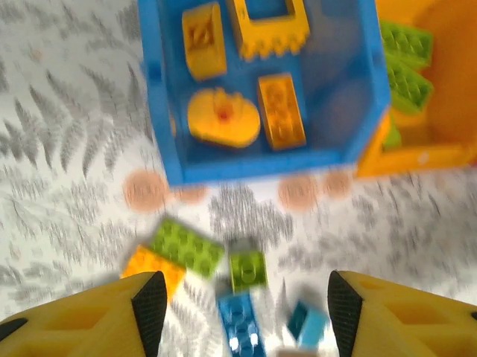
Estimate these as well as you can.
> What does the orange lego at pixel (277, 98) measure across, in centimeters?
The physical width of the orange lego at pixel (277, 98) comes out to 3.5 cm.
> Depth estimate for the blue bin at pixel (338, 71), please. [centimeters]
The camera sees the blue bin at pixel (338, 71) at a depth of 22.5 cm.
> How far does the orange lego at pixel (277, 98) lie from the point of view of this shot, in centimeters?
Measured from the camera, the orange lego at pixel (277, 98) is 27.2 cm away.
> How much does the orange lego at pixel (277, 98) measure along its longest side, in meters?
From one end to the other, the orange lego at pixel (277, 98) is roughly 0.068 m.
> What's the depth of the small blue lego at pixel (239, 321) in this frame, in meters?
The estimated depth of the small blue lego at pixel (239, 321) from the camera is 0.254 m.
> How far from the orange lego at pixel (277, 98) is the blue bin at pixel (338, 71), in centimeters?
distance from the blue bin at pixel (338, 71) to the orange lego at pixel (277, 98) is roughly 6.3 cm
